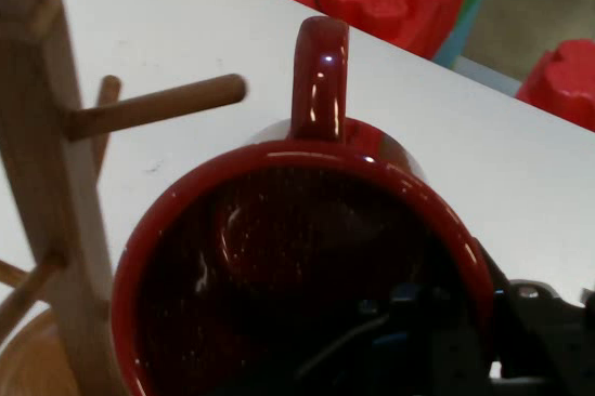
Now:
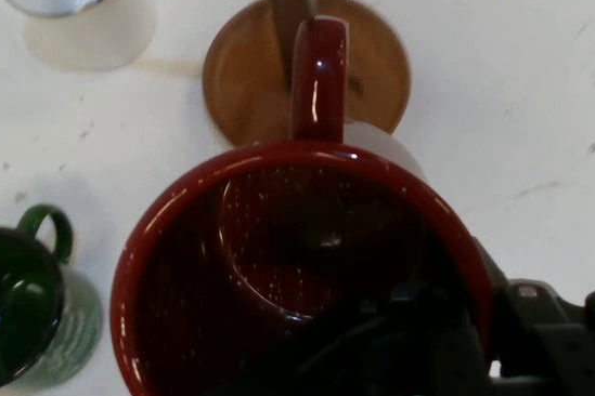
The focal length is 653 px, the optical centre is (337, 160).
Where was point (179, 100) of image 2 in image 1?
out of view
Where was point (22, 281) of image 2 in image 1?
out of view
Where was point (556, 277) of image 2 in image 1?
out of view
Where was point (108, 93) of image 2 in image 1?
out of view
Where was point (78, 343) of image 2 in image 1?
out of view
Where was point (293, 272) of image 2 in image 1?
moved
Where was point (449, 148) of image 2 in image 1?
out of view
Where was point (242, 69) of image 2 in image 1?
[38, 377]
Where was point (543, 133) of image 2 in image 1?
out of view
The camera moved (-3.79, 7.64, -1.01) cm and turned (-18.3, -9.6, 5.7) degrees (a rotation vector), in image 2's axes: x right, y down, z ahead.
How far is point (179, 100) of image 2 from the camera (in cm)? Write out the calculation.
In image 1: out of view, so can't triangulate
Depth by eye ≈ 48.4 cm
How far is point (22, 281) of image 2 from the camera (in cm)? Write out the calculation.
In image 1: out of view, so can't triangulate
Depth by eye ≈ 41.1 cm
